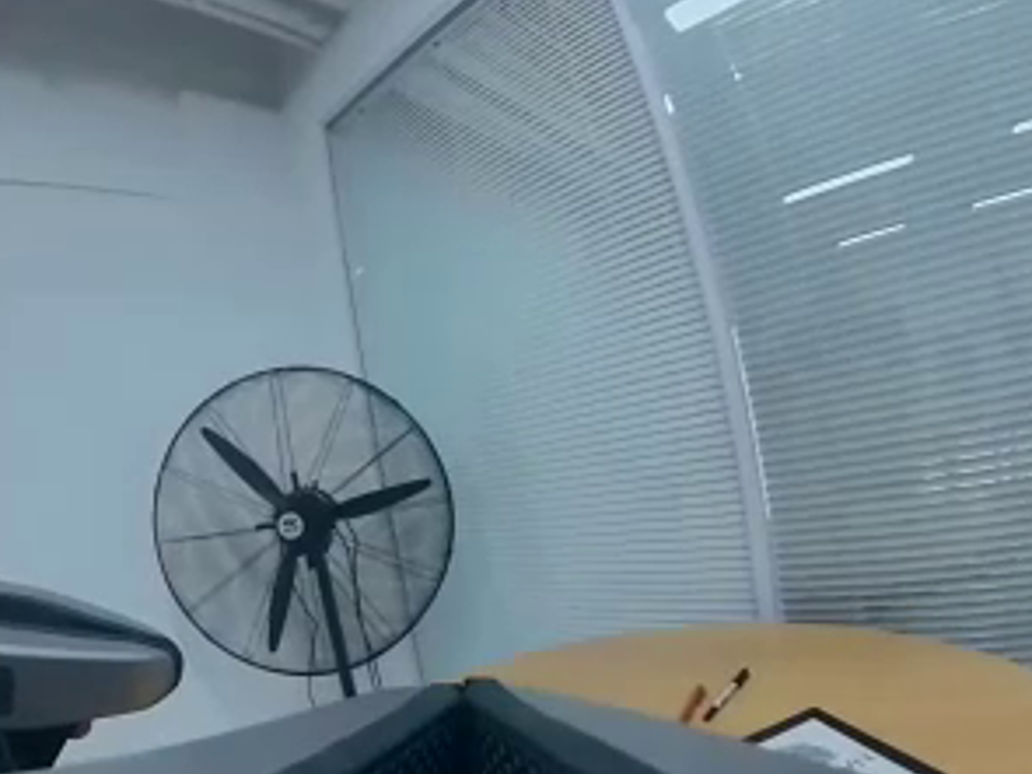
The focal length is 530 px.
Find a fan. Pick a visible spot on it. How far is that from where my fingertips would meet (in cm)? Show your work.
Where the fingertips would meet: at (429, 671), depth ≈ 10.7 cm
Fan: at (299, 492), depth ≈ 125.2 cm
Forward = object depth - fingertip depth = 125.2 - 10.7 = 114.5 cm
Right of the fingertips ≈ -39.1 cm
Down from the fingertips ≈ 11.7 cm
Total distance = √(forward² + right² + down²) = √(114.5² + (-39.1)² + 11.7²) = 121.6 cm
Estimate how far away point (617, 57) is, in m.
1.001
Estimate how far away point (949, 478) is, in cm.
67.8
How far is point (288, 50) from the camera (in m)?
1.829
